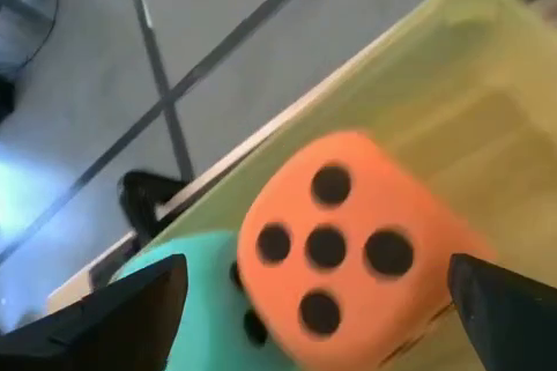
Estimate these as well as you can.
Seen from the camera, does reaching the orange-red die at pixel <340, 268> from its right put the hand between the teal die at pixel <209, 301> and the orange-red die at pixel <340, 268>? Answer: No
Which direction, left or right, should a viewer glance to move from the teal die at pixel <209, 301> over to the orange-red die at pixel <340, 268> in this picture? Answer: Right
